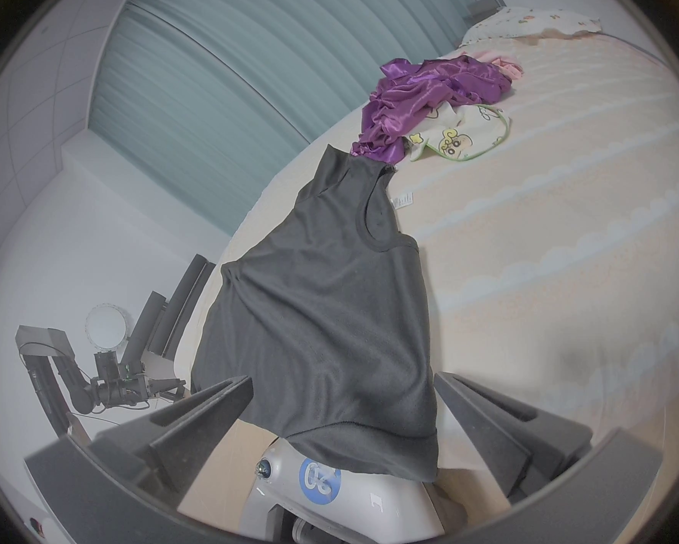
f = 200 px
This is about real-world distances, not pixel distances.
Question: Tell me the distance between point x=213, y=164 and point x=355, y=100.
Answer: 1.455 m

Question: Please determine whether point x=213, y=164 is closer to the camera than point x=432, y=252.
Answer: no

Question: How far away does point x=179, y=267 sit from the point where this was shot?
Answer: 1.875 m

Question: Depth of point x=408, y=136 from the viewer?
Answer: 0.226 m

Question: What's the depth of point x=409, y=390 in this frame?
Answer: 0.106 m

